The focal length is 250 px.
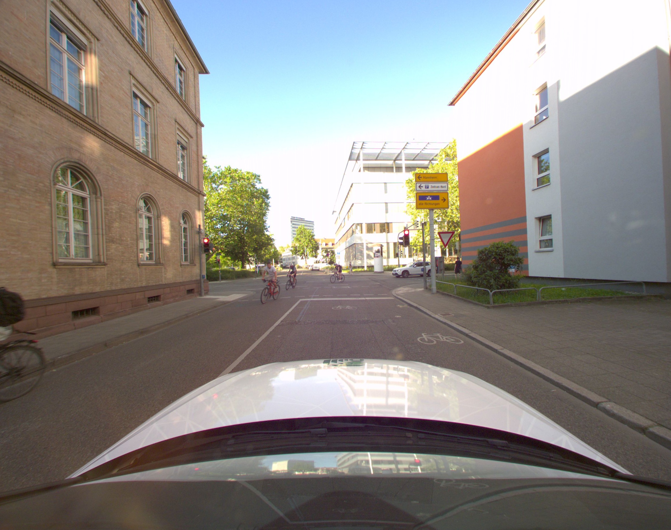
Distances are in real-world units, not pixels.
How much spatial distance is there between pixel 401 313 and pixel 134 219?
10.1 m

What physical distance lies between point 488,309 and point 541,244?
261 inches

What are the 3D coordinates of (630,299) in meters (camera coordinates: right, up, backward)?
(8.51, -1.05, -7.36)

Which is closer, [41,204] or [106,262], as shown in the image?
[41,204]

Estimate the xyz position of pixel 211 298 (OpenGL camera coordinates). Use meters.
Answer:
(-6.87, -1.84, -13.43)

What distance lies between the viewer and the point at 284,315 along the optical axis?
7841mm

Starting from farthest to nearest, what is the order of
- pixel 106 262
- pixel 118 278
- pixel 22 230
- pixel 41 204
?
pixel 118 278
pixel 106 262
pixel 41 204
pixel 22 230

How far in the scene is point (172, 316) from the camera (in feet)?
27.6

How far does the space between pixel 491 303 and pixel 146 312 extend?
38.6ft

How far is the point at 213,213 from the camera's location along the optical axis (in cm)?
2825

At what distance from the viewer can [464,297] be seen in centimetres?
914

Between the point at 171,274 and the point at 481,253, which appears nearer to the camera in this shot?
the point at 481,253

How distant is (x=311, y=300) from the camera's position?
35.7 feet

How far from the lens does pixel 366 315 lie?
7653 millimetres

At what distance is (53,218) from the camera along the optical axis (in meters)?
6.37

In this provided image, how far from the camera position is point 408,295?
38.0ft

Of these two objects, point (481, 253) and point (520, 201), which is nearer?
point (481, 253)

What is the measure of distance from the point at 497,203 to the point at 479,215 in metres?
1.61

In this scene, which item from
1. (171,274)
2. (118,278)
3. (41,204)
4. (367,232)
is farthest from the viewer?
(367,232)

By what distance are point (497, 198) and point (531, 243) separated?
10.9ft

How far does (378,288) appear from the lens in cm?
1513

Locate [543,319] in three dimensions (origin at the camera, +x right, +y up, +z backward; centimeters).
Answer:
(471, -129, -582)

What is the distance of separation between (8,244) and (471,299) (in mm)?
12251
